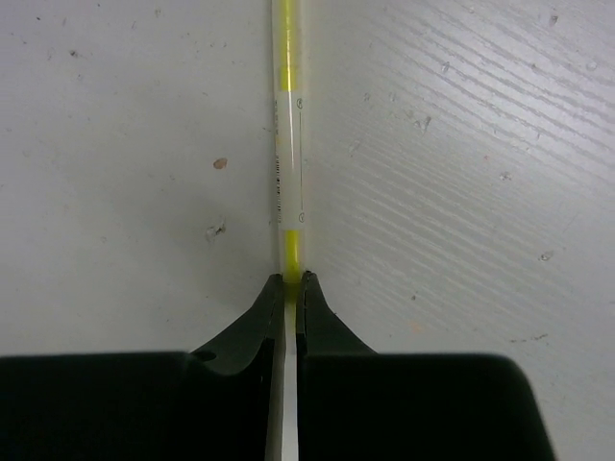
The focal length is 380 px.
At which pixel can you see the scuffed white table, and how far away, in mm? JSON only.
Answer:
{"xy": [461, 144], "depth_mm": 137}

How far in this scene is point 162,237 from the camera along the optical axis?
15.8cm

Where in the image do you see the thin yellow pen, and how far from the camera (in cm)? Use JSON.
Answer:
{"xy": [288, 144], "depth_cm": 14.3}

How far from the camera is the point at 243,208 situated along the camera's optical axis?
0.151 m

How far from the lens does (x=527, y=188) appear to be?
0.454ft

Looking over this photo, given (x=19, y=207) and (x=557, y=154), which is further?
(x=19, y=207)

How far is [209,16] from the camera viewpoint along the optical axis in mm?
136

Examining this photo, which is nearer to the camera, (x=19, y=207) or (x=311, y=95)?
(x=311, y=95)

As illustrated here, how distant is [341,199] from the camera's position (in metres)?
0.146

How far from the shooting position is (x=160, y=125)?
0.482 feet

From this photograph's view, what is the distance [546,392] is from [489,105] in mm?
119

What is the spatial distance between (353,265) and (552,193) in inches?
3.07

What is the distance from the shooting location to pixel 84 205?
158mm

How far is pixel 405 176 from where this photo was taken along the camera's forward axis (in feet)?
0.466

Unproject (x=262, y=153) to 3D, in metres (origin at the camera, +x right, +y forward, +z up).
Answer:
(-0.018, 0.145, 0.031)

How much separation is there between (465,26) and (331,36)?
0.151 ft

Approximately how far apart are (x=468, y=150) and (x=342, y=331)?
0.088 metres

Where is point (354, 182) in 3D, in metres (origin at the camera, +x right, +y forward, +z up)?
(0.017, 0.145, 0.019)
